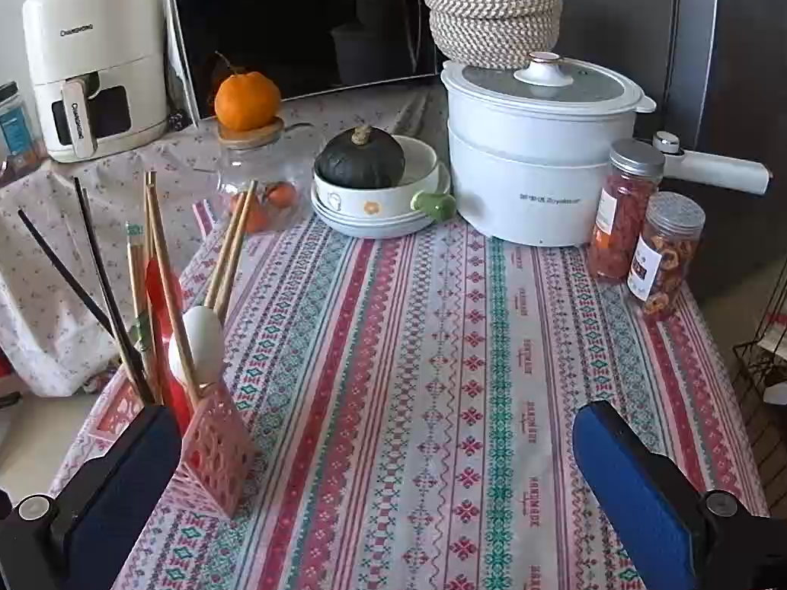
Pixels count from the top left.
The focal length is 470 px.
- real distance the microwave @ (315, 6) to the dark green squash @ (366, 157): 26 centimetres
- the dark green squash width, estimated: 10 centimetres
